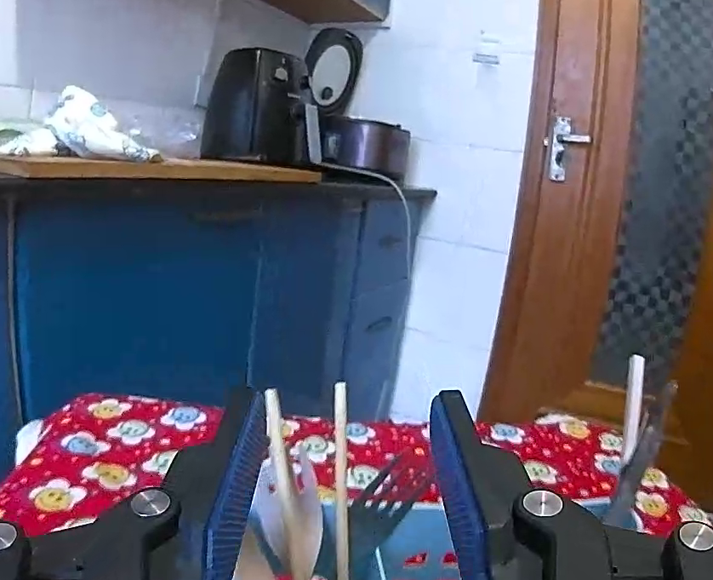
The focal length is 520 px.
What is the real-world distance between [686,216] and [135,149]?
1.331 m

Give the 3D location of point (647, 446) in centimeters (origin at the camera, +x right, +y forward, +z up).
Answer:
(13.6, 21.2, -7.5)

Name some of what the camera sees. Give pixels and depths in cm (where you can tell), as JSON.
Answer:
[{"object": "red flowered tablecloth", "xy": [93, 468], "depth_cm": 34.9}, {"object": "blue kitchen counter", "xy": [110, 195], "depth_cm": 61.3}, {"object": "wooden door", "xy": [663, 161], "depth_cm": 122.5}, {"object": "wooden spatula", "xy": [255, 566]}, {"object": "white-handled knife", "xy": [635, 399]}, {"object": "black fork", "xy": [390, 493], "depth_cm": 21.9}]

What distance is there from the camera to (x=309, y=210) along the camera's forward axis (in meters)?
1.034

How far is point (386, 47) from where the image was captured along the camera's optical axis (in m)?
1.558

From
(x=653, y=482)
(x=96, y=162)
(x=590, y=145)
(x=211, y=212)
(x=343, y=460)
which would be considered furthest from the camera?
(x=590, y=145)

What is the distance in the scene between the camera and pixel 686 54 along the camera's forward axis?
1.139m

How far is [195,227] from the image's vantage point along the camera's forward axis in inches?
30.20

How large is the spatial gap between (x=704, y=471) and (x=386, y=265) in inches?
45.68

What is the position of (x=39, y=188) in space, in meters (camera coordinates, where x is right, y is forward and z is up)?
(-0.363, 0.516, 0.112)

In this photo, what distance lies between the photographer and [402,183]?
5.056 feet

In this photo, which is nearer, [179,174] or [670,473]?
[179,174]

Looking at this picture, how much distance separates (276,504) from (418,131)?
4.890ft

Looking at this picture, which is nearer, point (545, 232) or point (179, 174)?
point (179, 174)

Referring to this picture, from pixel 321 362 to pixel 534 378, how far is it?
0.655 metres

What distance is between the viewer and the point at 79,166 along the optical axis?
1.749 ft

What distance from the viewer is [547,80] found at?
1331 millimetres

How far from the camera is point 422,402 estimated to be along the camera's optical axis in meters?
1.683
